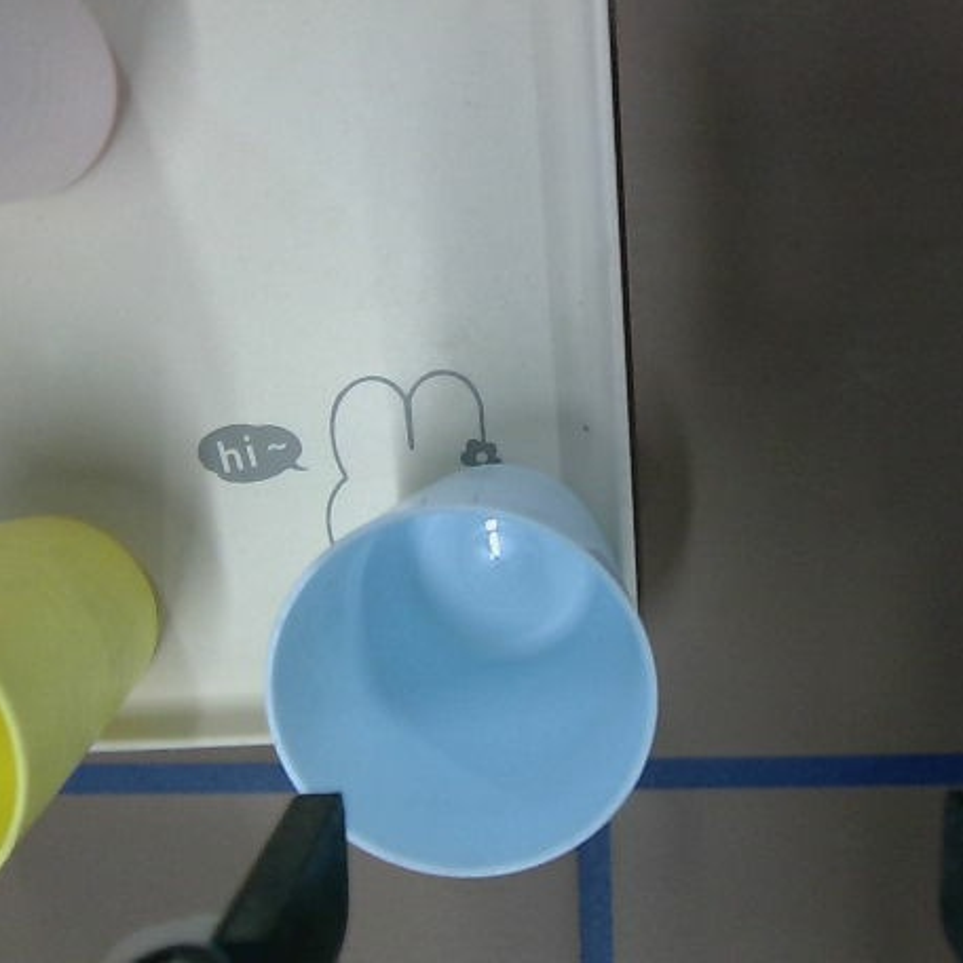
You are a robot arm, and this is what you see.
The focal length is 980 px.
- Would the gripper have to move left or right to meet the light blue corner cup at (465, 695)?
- Left
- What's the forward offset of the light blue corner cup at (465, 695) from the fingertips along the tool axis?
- About 8.8 cm
